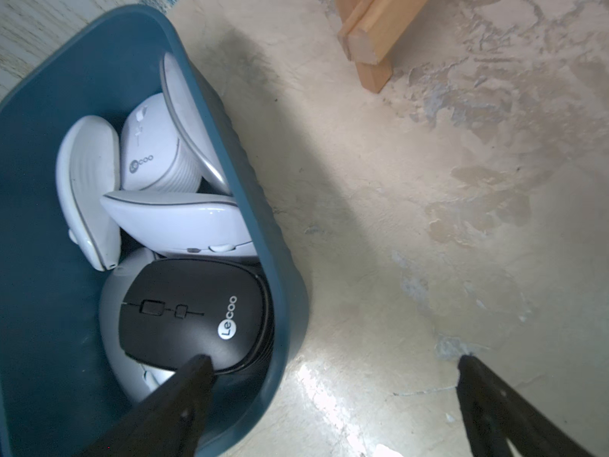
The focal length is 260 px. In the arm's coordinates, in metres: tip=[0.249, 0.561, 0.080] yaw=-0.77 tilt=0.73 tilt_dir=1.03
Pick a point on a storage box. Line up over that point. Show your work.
Storage box: pixel (36, 277)
Where the gripper would land: (357, 341)
Gap right in the image ≈ -0.208 m
Gap up in the image ≈ 0.035 m
Image right, in the arm's axes = (cos(yaw), sin(yaw)) = (cos(-0.77), sin(-0.77)) = (0.718, -0.696)
Image up, in the arm's axes = (-sin(yaw), cos(yaw)) = (0.696, 0.718)
Move = gap right × image right + gap up × image up = -0.208 × (0.718, -0.696) + 0.035 × (0.696, 0.718) = (-0.125, 0.170) m
New position = tip + move = (0.249, 0.561) + (-0.125, 0.170) = (0.124, 0.731) m
Distance to move = √((-0.125)² + 0.170²) = 0.211 m
Lined up to begin with (within 0.02 m)? 0.211 ≥ 0.02, so no
